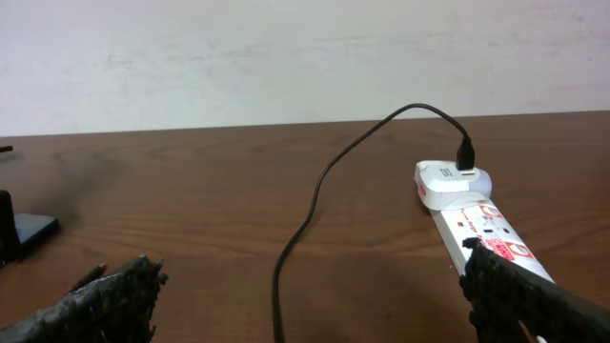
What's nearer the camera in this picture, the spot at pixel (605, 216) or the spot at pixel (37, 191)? The spot at pixel (605, 216).
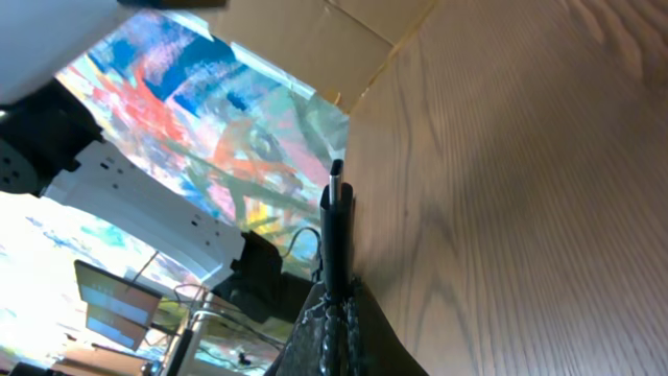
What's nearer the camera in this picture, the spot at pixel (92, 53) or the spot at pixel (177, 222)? The spot at pixel (177, 222).
